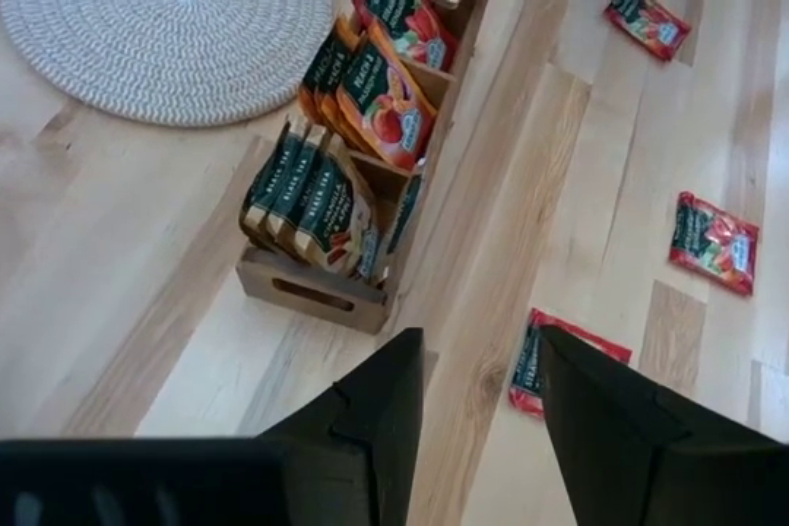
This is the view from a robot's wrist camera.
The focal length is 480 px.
[request] Given the gripper's current pointing direction, how far ahead of the fingertips is the red strawberry tea sachet at (716, 240)?
a. 10.2 in
b. 21.3 in
c. 92.5 in
d. 44.4 in
[reply] a
[request] Where is the red strawberry tea sachet at (716, 240) left-right relative to the gripper fingers, and how far?
a. right: 8.1 in
b. left: 8.1 in
[reply] a
